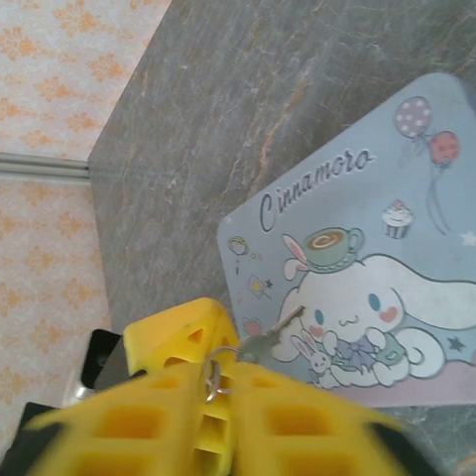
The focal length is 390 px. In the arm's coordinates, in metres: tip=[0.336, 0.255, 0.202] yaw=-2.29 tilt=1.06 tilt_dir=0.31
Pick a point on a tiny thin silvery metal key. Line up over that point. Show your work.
Tiny thin silvery metal key: pixel (276, 332)
Where the gripper would land: (447, 324)
Gap right in the image ~ -0.098 m
Gap up in the image ~ -0.022 m
Image right, in the arm's axes = (cos(yaw), sin(yaw)) = (cos(-2.29), sin(-2.29)) = (-0.659, -0.752)
Image up, in the arm's axes = (-sin(yaw), cos(yaw)) = (0.752, -0.659)
Move = gap right * image right + gap up * image up = -0.098 * (-0.659, -0.752) + (-0.022) * (0.752, -0.659) = (0.048, 0.088) m
Goal = tip + move = (0.336, 0.255) + (0.048, 0.088) = (0.384, 0.343) m
Length of the move = sqrt(0.048**2 + 0.088**2) = 0.100 m
Lined up already (within 0.02 m)? 0.100 >= 0.02, so no
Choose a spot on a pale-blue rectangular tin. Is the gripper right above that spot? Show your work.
Pale-blue rectangular tin: pixel (449, 149)
Where the gripper would land: (447, 324)
Gap right in the image ~ 0.002 m
Gap up in the image ~ 0.069 m
Image right, in the arm's axes = (cos(yaw), sin(yaw)) = (cos(-2.29), sin(-2.29)) = (-0.659, -0.752)
Image up, in the arm's axes = (-sin(yaw), cos(yaw)) = (0.752, -0.659)
Move = gap right * image right + gap up * image up = 0.002 * (-0.659, -0.752) + 0.069 * (0.752, -0.659) = (0.051, -0.047) m
Goal = tip + move = (0.336, 0.255) + (0.051, -0.047) = (0.387, 0.208) m
Length of the move = sqrt(0.051**2 + (-0.047)**2) = 0.069 m
Lined up (within 0.02 m)? 0.069 >= 0.02, so no
